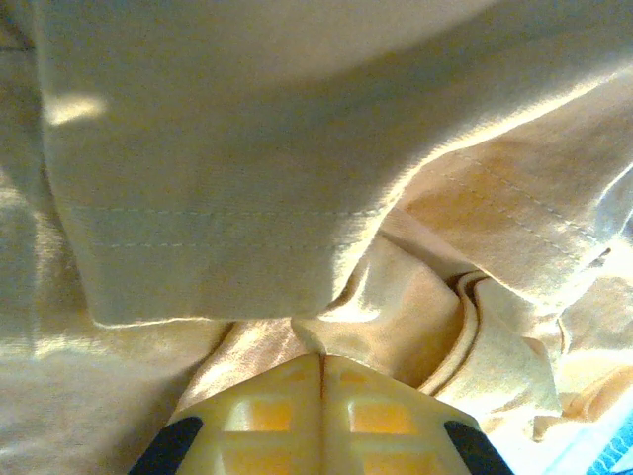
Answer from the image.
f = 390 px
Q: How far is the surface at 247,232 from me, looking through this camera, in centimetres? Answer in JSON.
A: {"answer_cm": 7.4}
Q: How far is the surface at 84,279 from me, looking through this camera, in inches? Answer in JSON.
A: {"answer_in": 2.9}
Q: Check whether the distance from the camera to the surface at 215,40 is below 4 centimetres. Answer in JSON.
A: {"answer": false}
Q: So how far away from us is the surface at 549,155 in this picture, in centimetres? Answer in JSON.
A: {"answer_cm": 8.6}
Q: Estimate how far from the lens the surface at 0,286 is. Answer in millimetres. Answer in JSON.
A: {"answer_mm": 77}
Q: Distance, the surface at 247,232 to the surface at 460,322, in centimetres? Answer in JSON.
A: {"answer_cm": 7.6}
